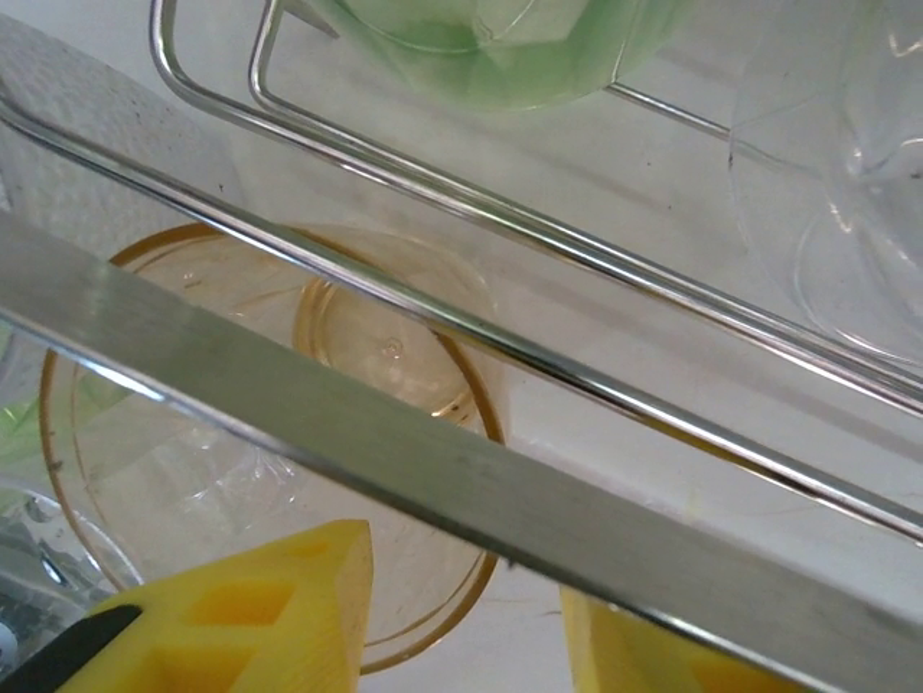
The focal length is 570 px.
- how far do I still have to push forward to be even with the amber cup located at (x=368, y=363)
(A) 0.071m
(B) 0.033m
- A
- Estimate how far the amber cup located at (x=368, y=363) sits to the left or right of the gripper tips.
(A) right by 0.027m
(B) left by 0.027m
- B
